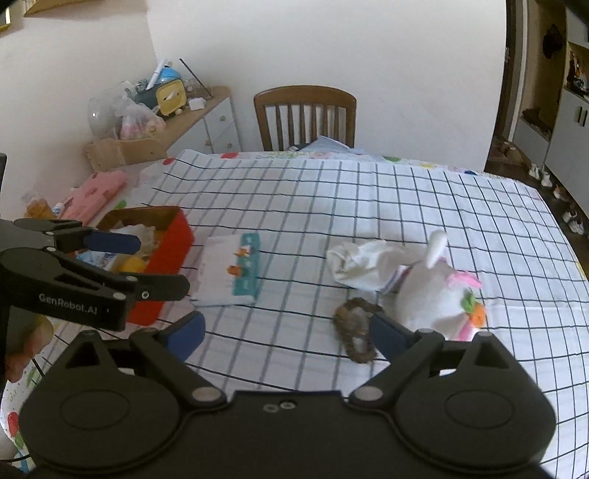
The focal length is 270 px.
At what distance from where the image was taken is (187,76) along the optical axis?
3.298ft

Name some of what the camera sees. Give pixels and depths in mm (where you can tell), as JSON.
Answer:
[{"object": "ring", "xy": [355, 331]}, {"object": "rag", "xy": [364, 263], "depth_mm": 339}, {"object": "plush", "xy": [438, 294], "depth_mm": 229}, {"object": "tin", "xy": [165, 240], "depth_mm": 363}]

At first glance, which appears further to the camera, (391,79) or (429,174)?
(391,79)

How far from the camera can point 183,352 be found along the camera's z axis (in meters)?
0.100

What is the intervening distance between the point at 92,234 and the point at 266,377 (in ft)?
0.741

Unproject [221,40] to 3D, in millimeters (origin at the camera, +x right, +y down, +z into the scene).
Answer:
(-304, -935, 919)

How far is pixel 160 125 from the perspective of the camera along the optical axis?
2.618ft

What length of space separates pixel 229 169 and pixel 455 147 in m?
1.133

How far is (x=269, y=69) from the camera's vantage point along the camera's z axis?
1.012 metres

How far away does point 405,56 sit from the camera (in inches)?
33.69

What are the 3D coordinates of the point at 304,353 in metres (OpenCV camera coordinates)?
(0.017, 0.113, 0.291)

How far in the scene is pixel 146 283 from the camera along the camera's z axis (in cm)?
15.0

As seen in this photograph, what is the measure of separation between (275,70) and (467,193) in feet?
3.185

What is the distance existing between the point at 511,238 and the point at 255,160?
0.559m

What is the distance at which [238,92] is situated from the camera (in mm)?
1108

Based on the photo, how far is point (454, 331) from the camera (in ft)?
0.676

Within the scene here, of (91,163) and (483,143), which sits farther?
(483,143)

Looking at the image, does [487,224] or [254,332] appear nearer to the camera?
[254,332]
